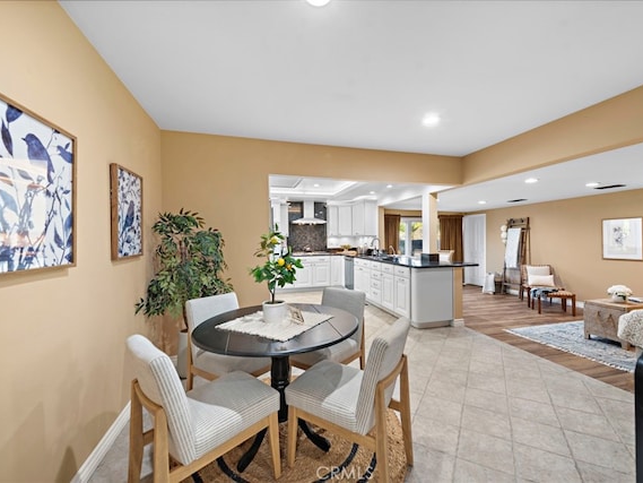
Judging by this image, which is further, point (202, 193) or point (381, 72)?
point (202, 193)

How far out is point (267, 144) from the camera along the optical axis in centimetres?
362

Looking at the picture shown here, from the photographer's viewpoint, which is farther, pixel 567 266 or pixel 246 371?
pixel 567 266

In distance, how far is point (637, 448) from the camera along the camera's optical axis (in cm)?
88

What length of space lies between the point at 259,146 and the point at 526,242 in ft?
23.0

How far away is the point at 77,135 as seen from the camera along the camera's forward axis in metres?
1.71

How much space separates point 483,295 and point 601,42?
663cm

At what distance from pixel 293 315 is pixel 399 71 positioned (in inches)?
71.7

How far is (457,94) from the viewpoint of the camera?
2426mm

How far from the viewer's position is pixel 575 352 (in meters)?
3.55

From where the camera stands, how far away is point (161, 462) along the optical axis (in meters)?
1.26

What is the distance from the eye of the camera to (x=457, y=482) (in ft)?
5.33

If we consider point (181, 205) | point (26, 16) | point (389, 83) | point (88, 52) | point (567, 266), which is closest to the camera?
point (26, 16)

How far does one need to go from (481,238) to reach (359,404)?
28.9 feet

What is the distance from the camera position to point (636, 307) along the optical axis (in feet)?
12.4

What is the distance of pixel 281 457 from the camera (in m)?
1.84

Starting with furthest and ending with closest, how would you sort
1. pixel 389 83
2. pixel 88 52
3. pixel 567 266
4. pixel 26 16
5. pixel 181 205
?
pixel 567 266 > pixel 181 205 > pixel 389 83 > pixel 88 52 > pixel 26 16

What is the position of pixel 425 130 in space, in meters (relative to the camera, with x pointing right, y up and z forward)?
(1.12, 1.19, 3.28)

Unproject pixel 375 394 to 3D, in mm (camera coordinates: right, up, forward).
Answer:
(254, -704, 1420)

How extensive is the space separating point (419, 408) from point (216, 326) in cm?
166

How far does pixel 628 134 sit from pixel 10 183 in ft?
12.4

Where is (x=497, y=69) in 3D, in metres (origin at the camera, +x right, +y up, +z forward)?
(1.20, 1.17, 2.05)
